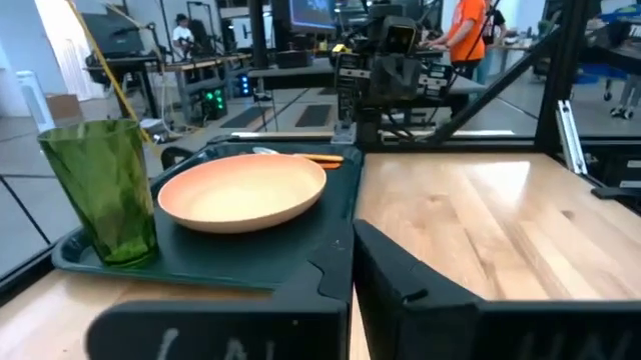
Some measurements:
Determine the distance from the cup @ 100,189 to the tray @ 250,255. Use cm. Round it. 18 centimetres
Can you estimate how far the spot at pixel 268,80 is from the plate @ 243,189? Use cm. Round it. 71 centimetres
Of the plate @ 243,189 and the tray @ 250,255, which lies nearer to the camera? the tray
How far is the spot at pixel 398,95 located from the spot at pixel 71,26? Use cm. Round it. 594 centimetres
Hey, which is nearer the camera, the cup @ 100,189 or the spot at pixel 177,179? the cup @ 100,189
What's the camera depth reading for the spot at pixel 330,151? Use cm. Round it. 71 centimetres
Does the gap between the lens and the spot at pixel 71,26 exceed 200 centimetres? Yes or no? yes
